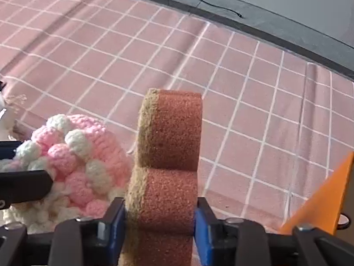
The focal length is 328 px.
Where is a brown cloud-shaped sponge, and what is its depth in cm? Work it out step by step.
Location: (167, 148)
Edge pixels: (128, 185), (196, 193)
Size in pixels = √((196 − 128)² + (193 − 185)²) = 68 px
Physical size ≈ 3.0 cm
Depth = focal length × physical size / size in pixels = 328 × 3.0 / 68 = 14.5 cm
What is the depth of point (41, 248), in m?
0.085
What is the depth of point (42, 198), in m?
0.170
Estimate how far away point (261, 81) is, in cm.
38.8
